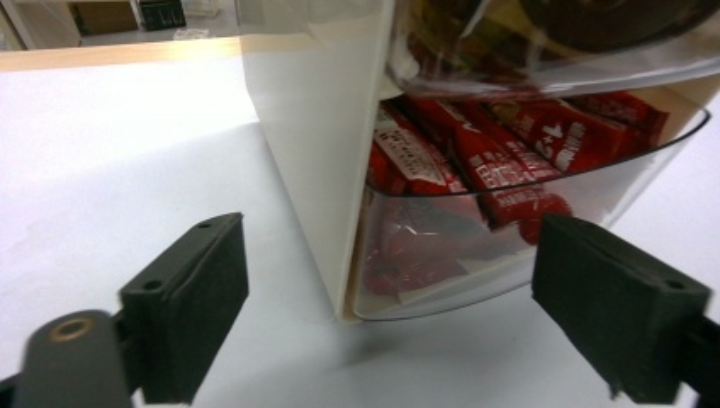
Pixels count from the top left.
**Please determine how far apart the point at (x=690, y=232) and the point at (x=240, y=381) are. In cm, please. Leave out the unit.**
23.7

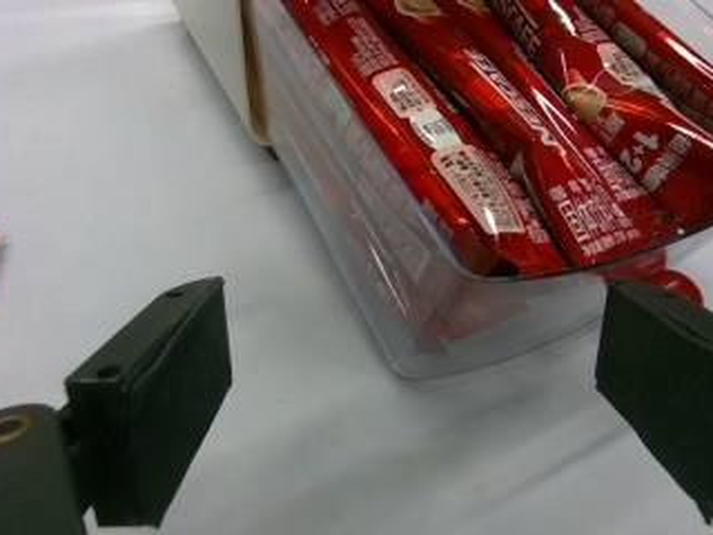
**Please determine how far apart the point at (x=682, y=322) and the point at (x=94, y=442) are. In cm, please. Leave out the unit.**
8.8

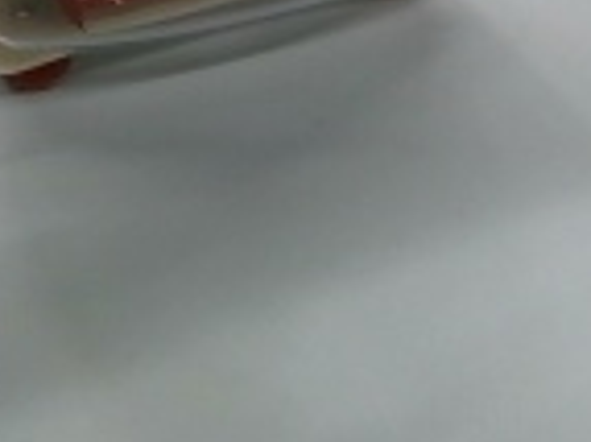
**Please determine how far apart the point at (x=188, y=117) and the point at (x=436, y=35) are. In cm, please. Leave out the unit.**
6.8

